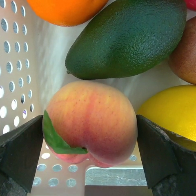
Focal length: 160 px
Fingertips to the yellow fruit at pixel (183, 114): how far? ~80 millimetres
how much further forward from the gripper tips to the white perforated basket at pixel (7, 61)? ~14 millimetres
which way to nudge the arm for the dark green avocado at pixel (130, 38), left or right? right
